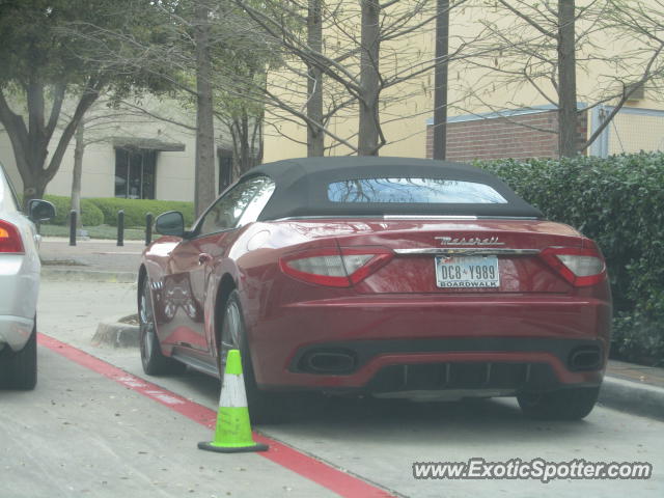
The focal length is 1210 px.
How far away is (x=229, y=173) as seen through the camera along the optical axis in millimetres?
56906

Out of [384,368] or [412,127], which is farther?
[412,127]

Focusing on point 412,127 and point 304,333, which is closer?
point 304,333

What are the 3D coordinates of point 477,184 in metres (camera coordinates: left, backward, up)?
(-0.86, -7.16, 0.38)

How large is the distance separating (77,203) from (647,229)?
116 ft

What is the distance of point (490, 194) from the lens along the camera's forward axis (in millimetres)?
7055

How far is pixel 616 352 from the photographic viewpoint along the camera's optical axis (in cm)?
912

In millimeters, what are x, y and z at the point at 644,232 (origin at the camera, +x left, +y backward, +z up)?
(-2187, -8484, 112)

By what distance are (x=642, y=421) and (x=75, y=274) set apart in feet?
44.8

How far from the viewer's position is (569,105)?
36.6ft

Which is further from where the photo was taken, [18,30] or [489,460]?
[18,30]

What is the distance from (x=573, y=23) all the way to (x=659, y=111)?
810cm

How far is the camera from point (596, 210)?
905 centimetres

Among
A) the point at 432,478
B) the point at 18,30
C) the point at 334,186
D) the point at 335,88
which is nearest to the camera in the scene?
the point at 432,478

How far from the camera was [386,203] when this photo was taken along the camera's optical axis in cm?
665

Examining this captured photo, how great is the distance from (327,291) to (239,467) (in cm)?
99

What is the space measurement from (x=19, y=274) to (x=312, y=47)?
4372mm

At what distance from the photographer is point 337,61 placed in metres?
10.8

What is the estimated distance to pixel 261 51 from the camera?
10.8 meters

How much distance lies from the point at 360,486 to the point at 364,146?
18.9 feet

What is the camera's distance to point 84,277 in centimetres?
1938

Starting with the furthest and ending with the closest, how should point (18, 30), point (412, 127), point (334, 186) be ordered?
point (412, 127)
point (18, 30)
point (334, 186)

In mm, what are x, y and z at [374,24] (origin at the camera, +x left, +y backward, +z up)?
(-353, -10195, 1887)
